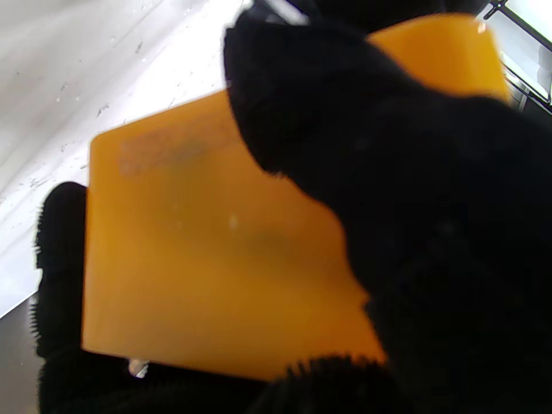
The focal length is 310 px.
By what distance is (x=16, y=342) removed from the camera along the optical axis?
0.376 meters

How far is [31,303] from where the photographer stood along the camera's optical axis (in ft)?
1.317

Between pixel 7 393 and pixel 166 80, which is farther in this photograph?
pixel 7 393

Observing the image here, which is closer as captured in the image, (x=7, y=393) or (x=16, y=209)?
(x=16, y=209)

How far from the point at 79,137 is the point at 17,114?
0.066m

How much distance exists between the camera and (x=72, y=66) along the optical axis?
207 mm

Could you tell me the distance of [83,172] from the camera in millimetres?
303

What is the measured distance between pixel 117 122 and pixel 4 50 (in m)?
0.125

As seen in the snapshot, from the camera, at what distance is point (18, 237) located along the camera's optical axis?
0.954 ft

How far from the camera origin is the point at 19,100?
19.2cm

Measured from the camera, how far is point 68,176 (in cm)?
28.9

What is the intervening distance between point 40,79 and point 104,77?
0.052 metres

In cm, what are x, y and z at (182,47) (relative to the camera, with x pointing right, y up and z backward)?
(-8.8, 15.0, -28.8)

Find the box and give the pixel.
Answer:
[201,259]

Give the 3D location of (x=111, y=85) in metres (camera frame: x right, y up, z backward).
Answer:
(-0.138, 0.102, -0.250)

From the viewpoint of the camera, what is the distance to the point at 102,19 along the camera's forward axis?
0.201 meters

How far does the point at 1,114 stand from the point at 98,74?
7.3 centimetres
